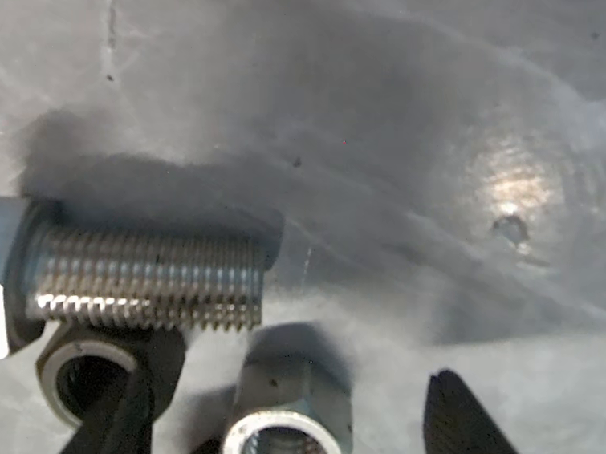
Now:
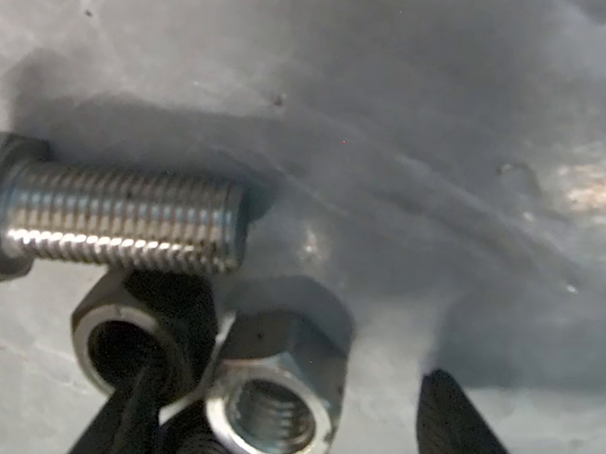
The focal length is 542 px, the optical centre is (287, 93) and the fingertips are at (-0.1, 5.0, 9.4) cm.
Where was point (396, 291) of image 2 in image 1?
[399, 332]
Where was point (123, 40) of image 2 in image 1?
[144, 104]
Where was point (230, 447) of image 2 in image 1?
out of view
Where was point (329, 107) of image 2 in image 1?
[345, 169]
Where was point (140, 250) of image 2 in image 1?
[169, 310]
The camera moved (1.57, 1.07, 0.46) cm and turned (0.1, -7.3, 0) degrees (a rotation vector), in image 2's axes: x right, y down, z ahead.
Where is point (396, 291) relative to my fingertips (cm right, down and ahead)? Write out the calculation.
Match in image 1: (399, 332)
Lens distortion: small
Without the rotation = (399, 332) rotated by (-0.1, 7.3, 0) degrees = (473, 342)
Disparity in x = 473 − 396 = 77 px
Pixels from centre = 473 − 287 = 186 px
Depth = (focal length × move right − pixels from centre × move ahead) ÷ disparity = (542 × 1.57 − 186 × 0.46) ÷ 77 = (850.94 − 85.56) ÷ 77 = 765.38 ÷ 77 = 9.9 cm
Right of the camera ≈ 2.0 cm
Down from the camera ≈ 3.4 cm
Offset = (right, down, depth) − fingertips = (2.0, 3.4, 9.9) − (-0.1, 5.0, 9.4) = (2.1, -1.6, 0.5) cm
Is that point where the fingertips would close? maybe
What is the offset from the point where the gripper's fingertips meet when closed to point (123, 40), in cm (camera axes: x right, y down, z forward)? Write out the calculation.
Match in image 1: (144, 104)
Lens distortion: small
Without the rotation = (144, 104) rotated by (-0.1, 7.3, 0) degrees = (216, 105)
Disparity in x = 216 − 123 = 93 px
Pixels from centre = 216 − 287 = -71 px
Depth = (focal length × move right − pixels from centre × move ahead) ÷ disparity = (542 × 1.57 − (-71) × 0.46) ÷ 93 = (850.94 − (-32.66)) ÷ 93 = 883.6 ÷ 93 = 9.5 cm
Right of the camera = (x − centre x) × depth ÷ focal length = (123 − 287) × 9.5 ÷ 542 = -2.9 cm
Down from the camera = (y − centre y) × depth ÷ focal length = (40 − 93) × 9.5 ÷ 542 = -0.9 cm
Offset = (right, down, depth) − fingertips = (-2.9, -0.9, 9.5) − (-0.1, 5.0, 9.4) = (-2.8, -5.9, 0.1) cm
Is that point where the fingertips would close? no
